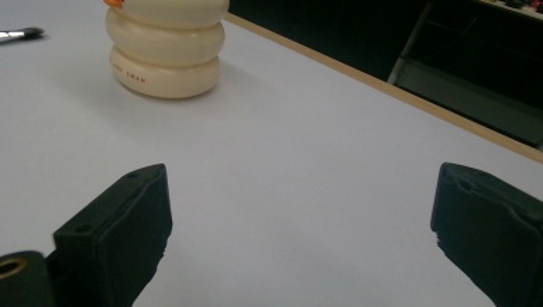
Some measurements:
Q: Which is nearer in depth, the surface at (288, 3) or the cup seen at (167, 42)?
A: the cup seen at (167, 42)
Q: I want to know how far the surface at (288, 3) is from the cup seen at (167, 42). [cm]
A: 149.8 cm
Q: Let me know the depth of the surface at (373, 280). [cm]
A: 18.5 cm
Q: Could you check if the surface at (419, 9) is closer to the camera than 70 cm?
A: no
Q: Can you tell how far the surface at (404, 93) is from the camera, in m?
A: 0.484 m
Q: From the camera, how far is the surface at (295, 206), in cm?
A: 21.9 cm
